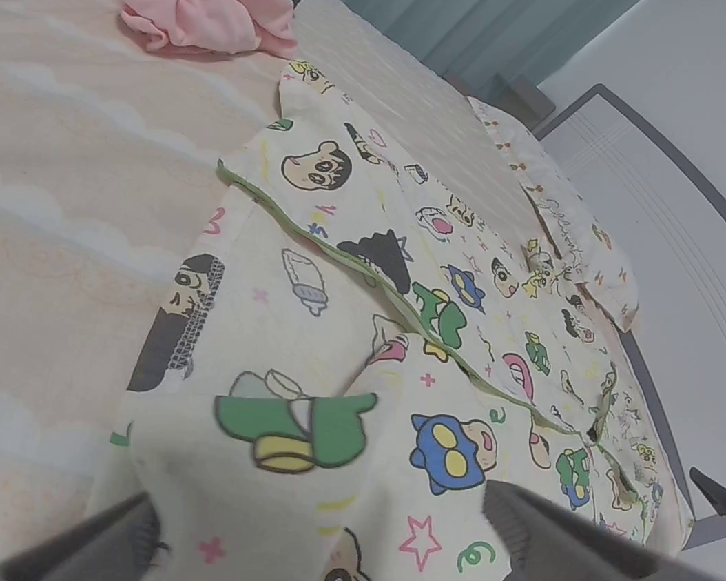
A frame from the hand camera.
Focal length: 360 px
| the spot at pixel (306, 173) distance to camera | 8 inches |
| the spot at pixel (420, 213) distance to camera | 12 inches |
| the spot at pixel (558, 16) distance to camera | 49 inches |
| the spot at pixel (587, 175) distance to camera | 43 inches |
